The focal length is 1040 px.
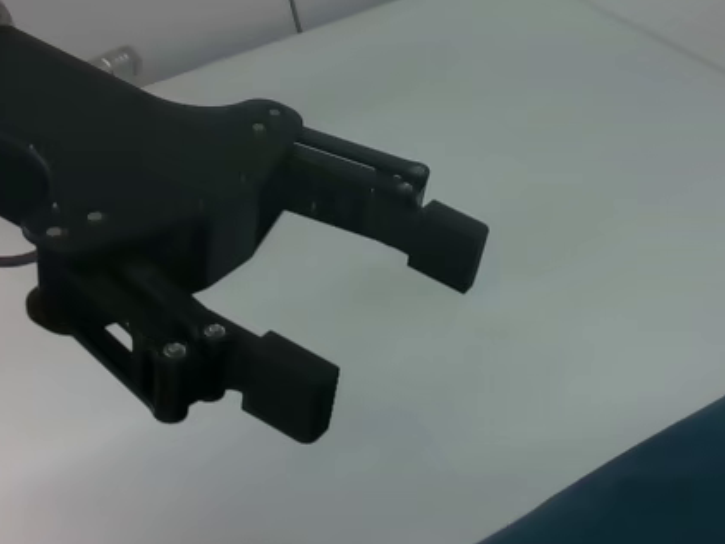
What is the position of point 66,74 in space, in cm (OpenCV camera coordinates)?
(-7.5, -5.0, 27.2)

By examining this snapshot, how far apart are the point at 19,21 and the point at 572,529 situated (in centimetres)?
53.0

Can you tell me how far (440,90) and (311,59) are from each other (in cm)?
11.9

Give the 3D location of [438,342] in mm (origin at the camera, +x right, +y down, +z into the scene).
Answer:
(34, 31, 455)

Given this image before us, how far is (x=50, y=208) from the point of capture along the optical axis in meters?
0.232

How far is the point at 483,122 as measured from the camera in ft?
1.981

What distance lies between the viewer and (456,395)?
1.396ft

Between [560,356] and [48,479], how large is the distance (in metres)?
0.217

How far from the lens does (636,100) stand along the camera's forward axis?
587 mm

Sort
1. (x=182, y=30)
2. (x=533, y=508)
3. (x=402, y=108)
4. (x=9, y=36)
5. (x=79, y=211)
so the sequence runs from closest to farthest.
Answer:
(x=79, y=211) < (x=9, y=36) < (x=533, y=508) < (x=402, y=108) < (x=182, y=30)

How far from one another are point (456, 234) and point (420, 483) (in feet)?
0.485

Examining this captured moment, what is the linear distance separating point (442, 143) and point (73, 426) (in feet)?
0.845

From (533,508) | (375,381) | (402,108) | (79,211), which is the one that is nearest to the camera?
(79,211)

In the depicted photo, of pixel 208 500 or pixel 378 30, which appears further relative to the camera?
pixel 378 30

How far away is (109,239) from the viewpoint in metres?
0.224

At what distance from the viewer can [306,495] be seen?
400 millimetres

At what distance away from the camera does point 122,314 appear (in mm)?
220

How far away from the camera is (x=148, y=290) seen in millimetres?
222

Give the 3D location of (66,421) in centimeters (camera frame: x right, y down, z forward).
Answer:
(-12.9, 6.6, 46.6)

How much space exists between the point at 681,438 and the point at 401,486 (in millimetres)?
105

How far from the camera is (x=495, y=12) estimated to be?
723 millimetres

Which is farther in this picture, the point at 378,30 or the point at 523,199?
the point at 378,30
